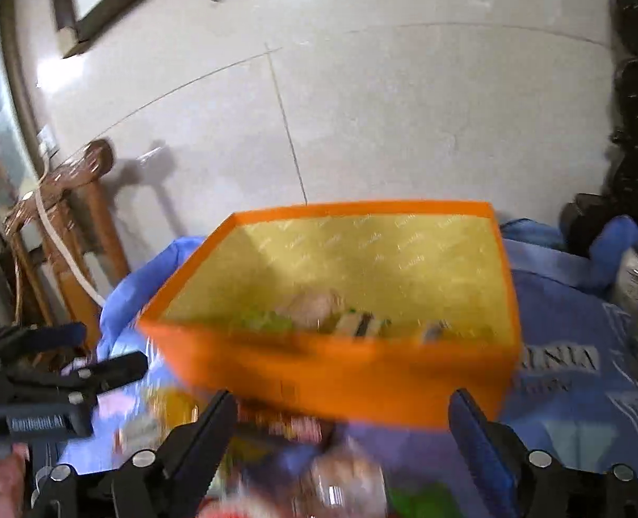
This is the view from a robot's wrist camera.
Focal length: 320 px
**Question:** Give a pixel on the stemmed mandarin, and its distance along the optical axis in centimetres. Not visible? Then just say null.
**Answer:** null

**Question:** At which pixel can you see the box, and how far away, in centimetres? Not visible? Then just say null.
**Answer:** (342, 375), 21.8 centimetres

